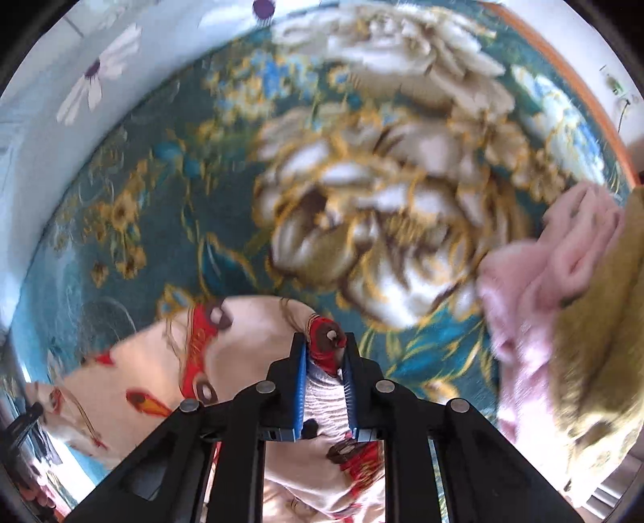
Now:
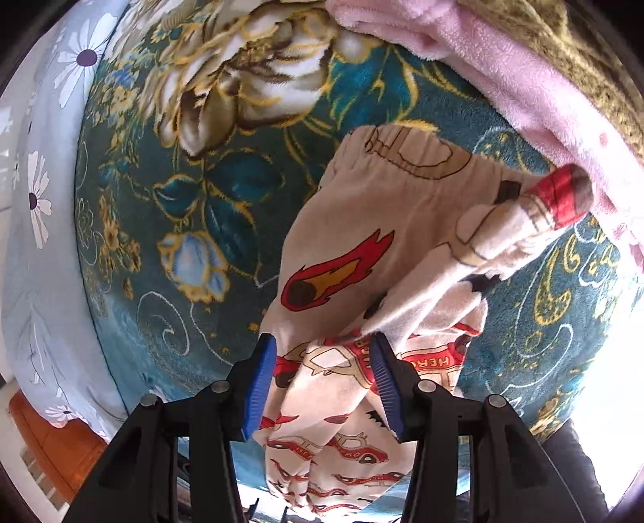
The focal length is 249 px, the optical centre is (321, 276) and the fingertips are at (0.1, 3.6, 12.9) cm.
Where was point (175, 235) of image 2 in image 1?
[194, 302]
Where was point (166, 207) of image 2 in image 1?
[205, 271]
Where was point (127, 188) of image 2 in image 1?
[178, 196]
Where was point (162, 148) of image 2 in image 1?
[248, 214]
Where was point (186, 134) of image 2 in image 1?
[285, 235]
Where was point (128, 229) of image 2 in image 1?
[145, 233]
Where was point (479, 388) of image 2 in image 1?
out of view
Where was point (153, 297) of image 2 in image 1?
[123, 314]
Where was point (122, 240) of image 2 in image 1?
[130, 232]
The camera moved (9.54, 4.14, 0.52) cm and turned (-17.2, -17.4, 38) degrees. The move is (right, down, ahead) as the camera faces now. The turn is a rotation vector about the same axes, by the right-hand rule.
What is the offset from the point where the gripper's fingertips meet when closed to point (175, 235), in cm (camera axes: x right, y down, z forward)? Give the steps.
In image 1: (194, 302)
Lens distortion: too large to triangulate
Estimated depth: about 17.9 cm
Right of the camera: about -12.1 cm
Down from the camera: about -3.4 cm
From the fingertips = (right, down, depth) - fingertips = (-12.1, -3.4, 17.9) - (0.1, 3.6, 12.9) = (-12.2, -7.0, 5.0) cm
Between the fingers? no
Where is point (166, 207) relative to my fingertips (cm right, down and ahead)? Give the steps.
In image 1: (205, 271)
Lens distortion: too large to triangulate
Estimated depth: about 17.2 cm
Right of the camera: about -12.9 cm
Down from the camera: about -5.7 cm
From the fingertips = (right, down, depth) - fingertips = (-12.9, -5.7, 17.2) - (0.1, 3.6, 12.9) = (-13.0, -9.3, 4.3) cm
Between the fingers? no
